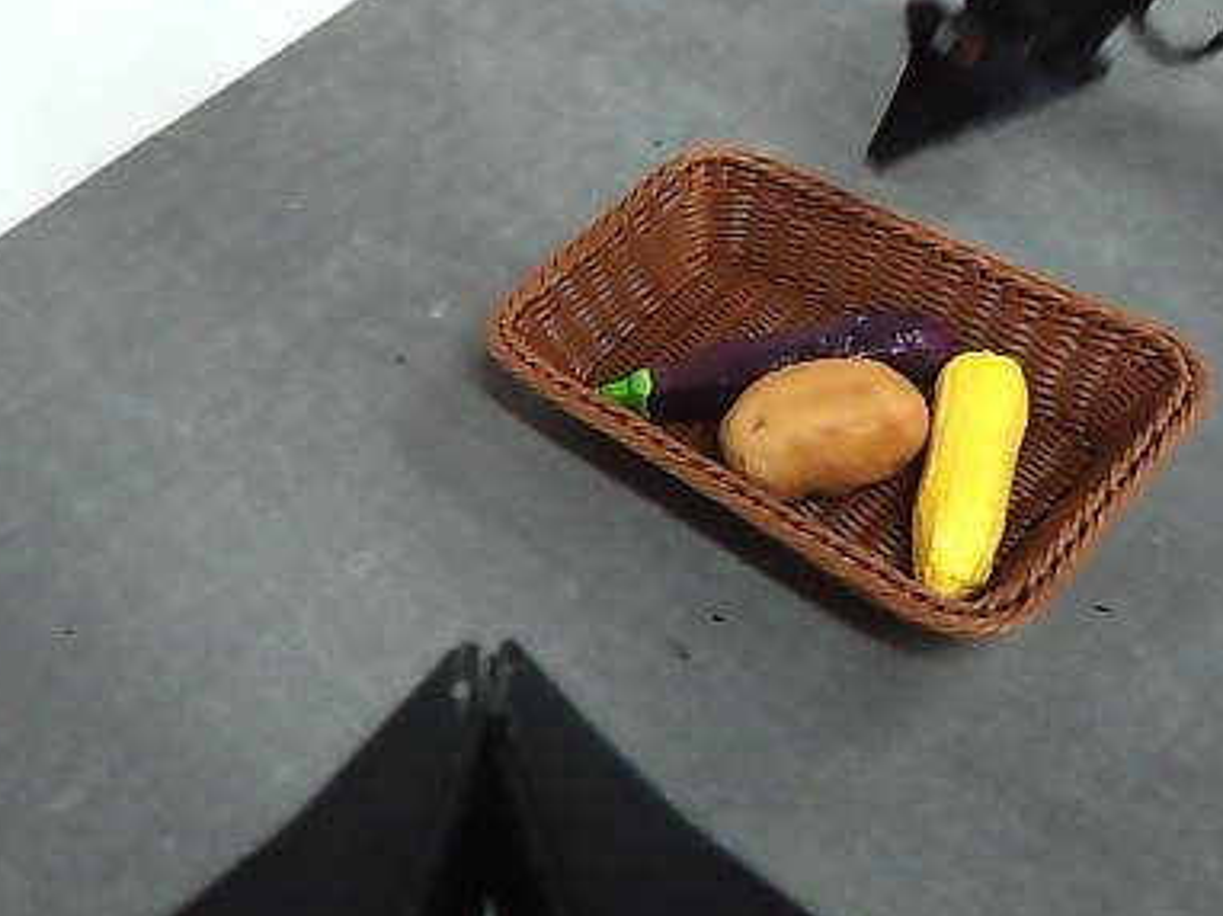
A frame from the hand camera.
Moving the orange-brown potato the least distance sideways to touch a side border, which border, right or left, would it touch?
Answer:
Right
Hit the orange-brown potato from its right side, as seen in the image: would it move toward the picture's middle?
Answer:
Yes
